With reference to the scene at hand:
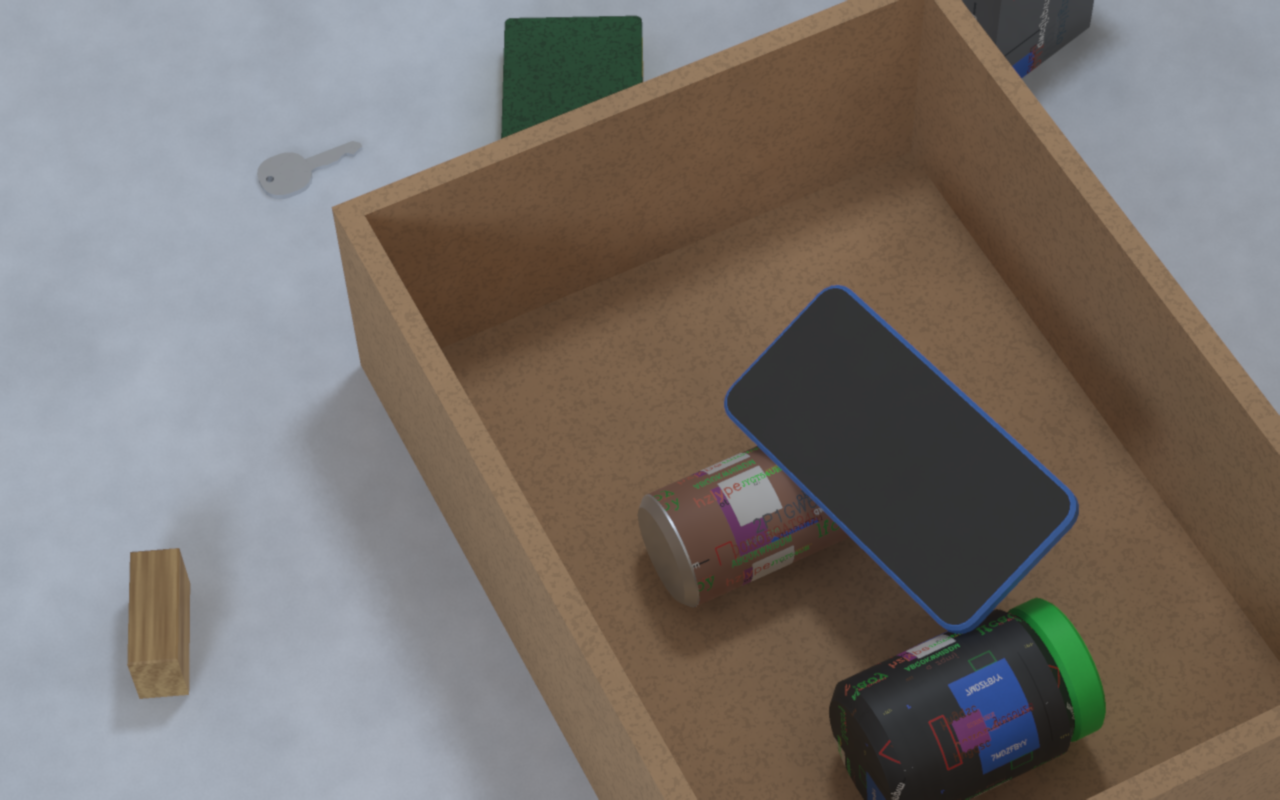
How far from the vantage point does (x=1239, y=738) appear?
1.05 metres

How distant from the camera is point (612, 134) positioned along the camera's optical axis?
1243 mm

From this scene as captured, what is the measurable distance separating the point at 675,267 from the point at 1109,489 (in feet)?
0.76

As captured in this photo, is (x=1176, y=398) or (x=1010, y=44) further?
(x=1010, y=44)

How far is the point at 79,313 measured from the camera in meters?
1.33

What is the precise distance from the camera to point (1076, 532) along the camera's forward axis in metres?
1.24

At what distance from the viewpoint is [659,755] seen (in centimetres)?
105.6

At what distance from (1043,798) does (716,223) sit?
1.076 feet

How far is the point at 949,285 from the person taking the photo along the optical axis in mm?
1321

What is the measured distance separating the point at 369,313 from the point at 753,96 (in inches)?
7.97

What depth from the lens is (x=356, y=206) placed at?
120.7 centimetres

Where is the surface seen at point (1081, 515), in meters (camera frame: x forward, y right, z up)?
(1.248, 0.197, -0.052)

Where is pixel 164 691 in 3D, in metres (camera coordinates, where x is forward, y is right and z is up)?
(1.206, -0.205, -0.126)

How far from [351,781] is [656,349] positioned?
25.5cm

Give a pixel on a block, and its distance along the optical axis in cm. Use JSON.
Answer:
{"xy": [159, 623], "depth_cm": 119.4}

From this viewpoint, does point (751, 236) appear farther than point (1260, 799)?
Yes

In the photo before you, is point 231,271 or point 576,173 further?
point 231,271

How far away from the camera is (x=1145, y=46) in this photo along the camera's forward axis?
140.5cm

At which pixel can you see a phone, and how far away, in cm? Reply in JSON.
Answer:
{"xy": [901, 459], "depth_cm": 117.8}
